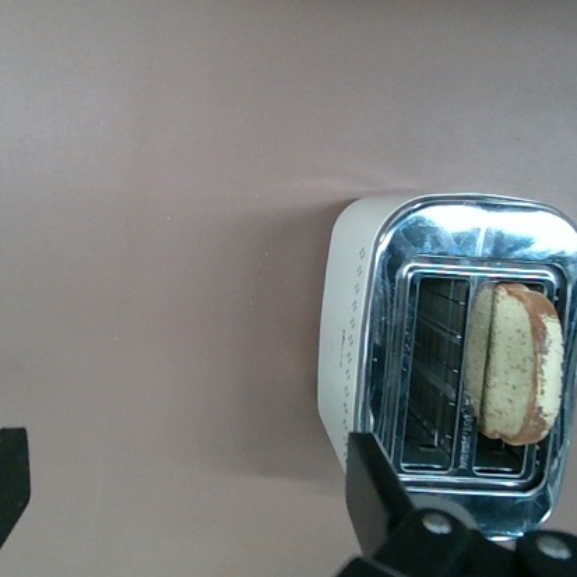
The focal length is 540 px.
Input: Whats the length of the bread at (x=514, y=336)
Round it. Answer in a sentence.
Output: I'd put the bread at (x=514, y=336) at 10 cm.
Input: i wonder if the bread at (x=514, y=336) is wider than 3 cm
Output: yes
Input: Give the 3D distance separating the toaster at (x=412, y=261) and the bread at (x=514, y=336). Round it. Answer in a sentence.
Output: I get 8 cm.
